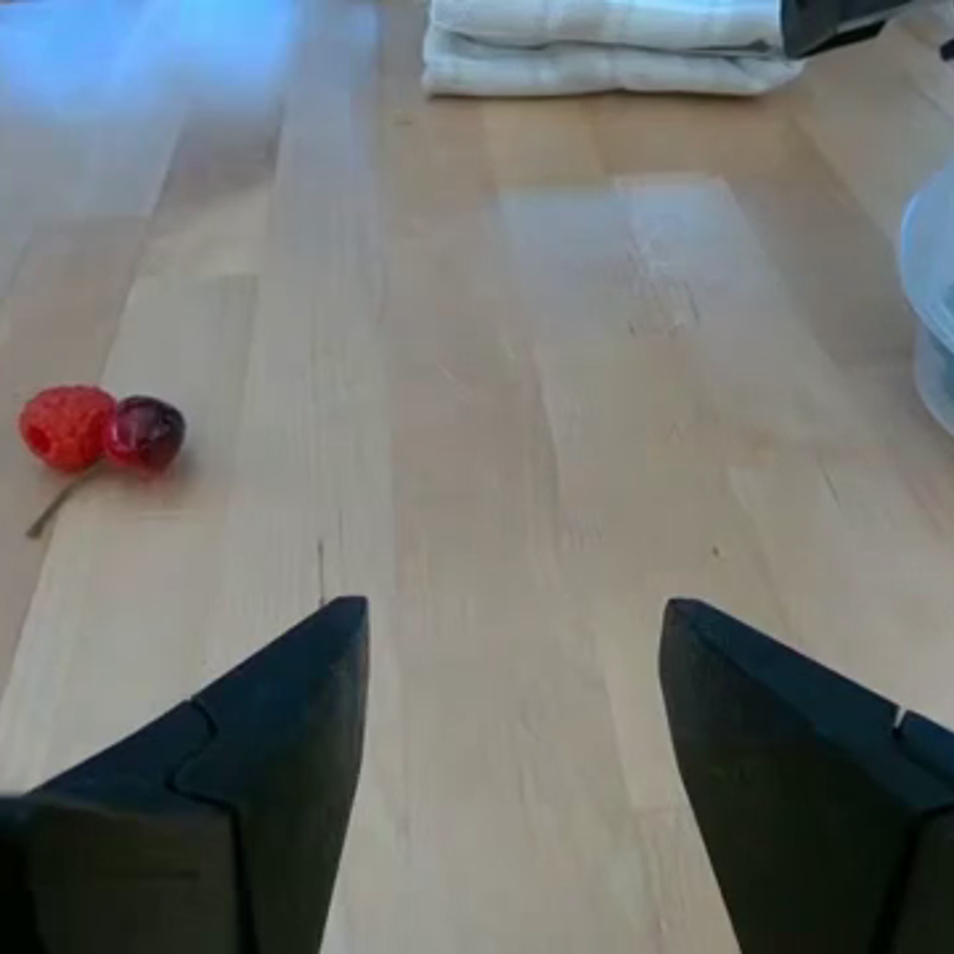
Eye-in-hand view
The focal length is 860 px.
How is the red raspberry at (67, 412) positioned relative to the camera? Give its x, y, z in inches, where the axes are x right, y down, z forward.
-4.1, -0.8, 9.4

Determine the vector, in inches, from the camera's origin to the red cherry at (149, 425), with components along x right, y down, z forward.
-3.2, -0.7, 9.3

